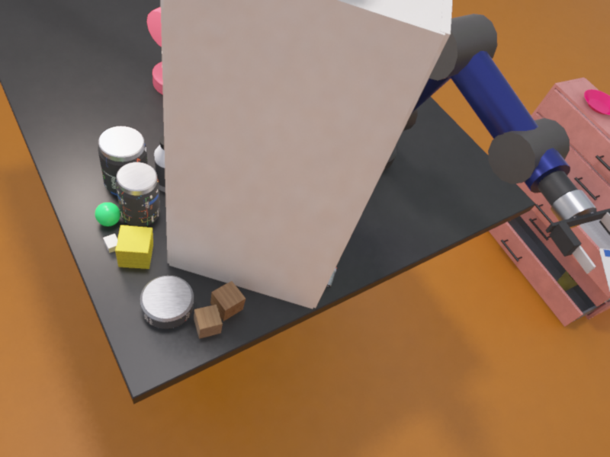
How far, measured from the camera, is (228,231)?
2.497 ft

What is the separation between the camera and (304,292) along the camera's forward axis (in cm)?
84.9

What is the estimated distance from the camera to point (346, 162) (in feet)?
1.96

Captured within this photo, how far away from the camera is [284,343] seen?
1741 mm

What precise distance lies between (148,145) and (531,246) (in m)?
1.85

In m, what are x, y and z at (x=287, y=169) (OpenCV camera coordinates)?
(-0.023, -0.075, 0.628)

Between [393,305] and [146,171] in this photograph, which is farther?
[393,305]

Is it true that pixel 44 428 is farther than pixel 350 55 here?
Yes

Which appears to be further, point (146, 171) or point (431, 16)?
point (146, 171)

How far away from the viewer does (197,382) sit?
1.60 meters

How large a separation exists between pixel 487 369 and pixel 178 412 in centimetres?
112.8

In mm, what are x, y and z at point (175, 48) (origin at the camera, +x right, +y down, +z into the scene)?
(-138, -192, 524)

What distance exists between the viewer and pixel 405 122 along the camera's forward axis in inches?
21.16

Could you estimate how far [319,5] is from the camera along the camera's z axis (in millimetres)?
455

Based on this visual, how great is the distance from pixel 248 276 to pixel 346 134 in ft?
1.23

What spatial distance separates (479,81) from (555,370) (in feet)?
4.93

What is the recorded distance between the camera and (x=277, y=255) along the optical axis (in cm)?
78.1
